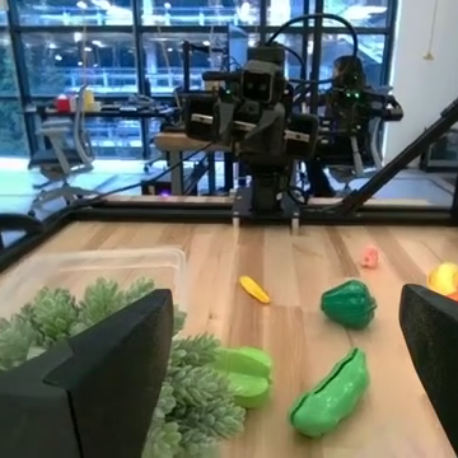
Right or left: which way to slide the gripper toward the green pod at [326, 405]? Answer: right
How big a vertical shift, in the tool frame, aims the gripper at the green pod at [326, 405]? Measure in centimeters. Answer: 16.4 down
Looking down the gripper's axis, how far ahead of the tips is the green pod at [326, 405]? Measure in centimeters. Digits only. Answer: 14.2
